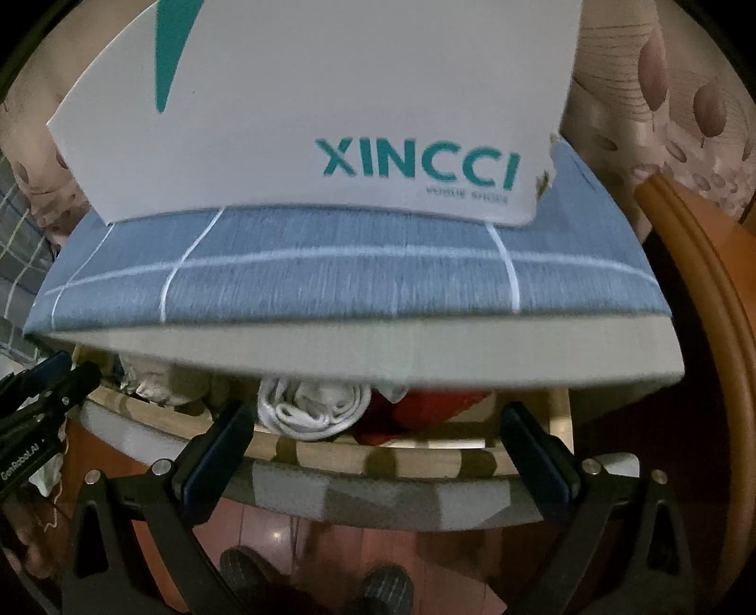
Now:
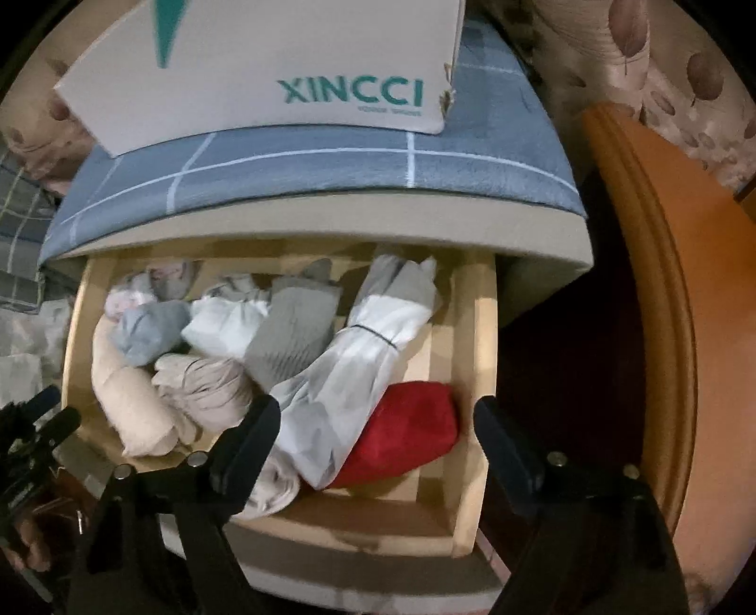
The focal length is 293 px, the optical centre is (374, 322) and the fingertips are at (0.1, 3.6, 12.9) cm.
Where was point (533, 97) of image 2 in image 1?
[589, 172]
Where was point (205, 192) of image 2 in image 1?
[211, 301]
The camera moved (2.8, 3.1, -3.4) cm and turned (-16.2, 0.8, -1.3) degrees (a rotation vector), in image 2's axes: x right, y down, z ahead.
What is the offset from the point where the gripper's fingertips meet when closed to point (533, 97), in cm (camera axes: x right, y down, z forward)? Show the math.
Match in image 1: (589, 172)
Lens distortion: too large to triangulate
Estimated depth: about 13.5 cm
Right of the camera: about 11.0 cm
Down from the camera: about -15.7 cm
From the fingertips = (right, down, depth) - fingertips = (11.0, -15.7, 13.5) - (0.1, 3.6, 12.9) = (10.9, -19.3, 0.6) cm
Between the fingers? no
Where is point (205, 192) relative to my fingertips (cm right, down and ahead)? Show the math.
Match in image 1: (211, 301)
Lens distortion: too large to triangulate
Estimated depth: about 13.5 cm
Right of the camera: about -9.6 cm
Down from the camera: about -7.4 cm
From the fingertips = (right, down, depth) - fingertips = (-9.6, -7.4, 13.5) - (0.1, 3.6, 12.9) = (-9.7, -11.0, 0.6) cm
Between the fingers? no
